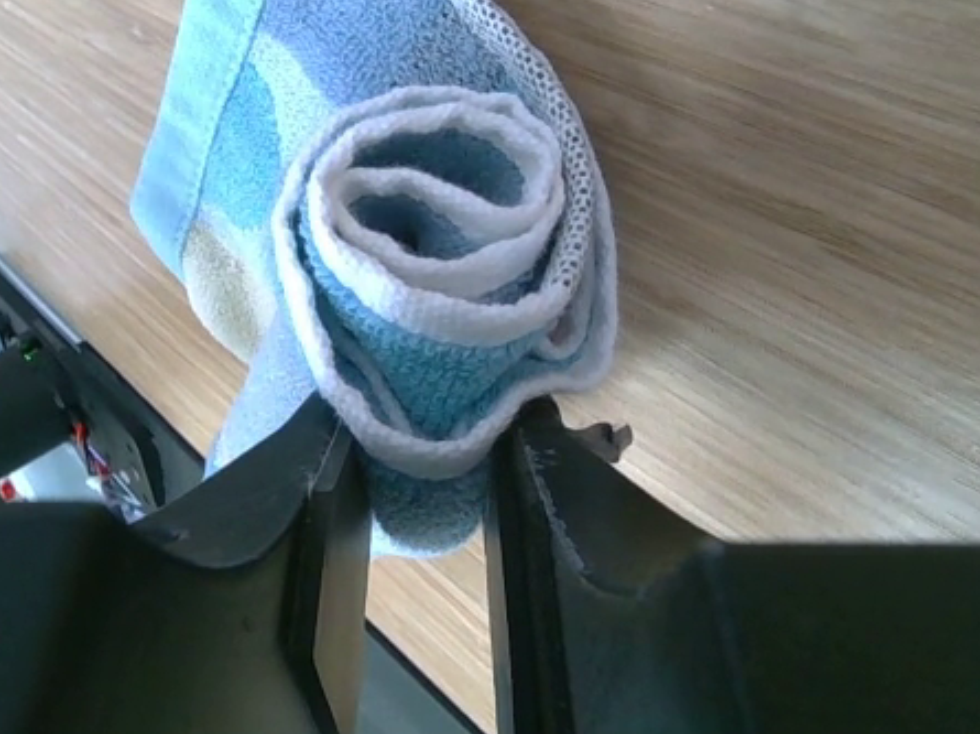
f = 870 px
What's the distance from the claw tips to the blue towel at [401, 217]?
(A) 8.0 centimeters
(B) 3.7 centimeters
B
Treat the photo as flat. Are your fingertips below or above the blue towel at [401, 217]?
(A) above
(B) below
B
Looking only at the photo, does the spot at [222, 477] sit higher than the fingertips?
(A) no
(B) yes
A
